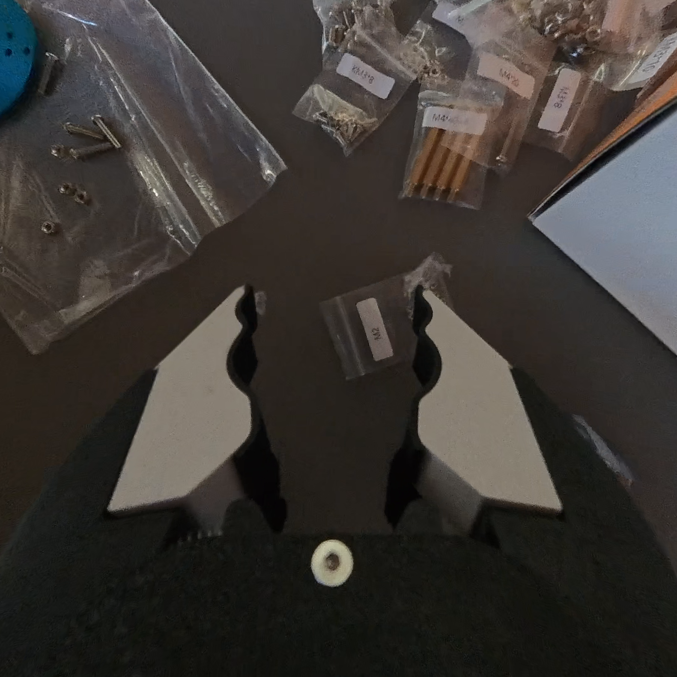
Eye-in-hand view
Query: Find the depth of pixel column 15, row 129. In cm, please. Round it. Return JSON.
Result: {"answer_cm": 19}
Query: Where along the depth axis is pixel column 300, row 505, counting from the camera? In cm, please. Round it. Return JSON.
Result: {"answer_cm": 17}
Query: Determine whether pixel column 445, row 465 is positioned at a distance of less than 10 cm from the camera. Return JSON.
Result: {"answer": true}
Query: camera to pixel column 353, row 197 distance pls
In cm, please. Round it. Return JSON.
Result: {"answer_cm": 17}
